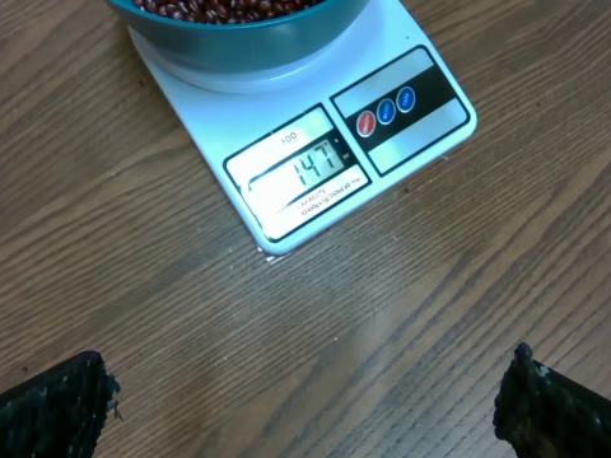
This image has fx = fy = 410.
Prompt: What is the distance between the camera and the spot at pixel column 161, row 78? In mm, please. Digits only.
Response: 242

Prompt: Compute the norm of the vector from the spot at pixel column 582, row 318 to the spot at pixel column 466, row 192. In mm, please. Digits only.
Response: 100

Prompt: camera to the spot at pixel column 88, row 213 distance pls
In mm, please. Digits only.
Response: 250

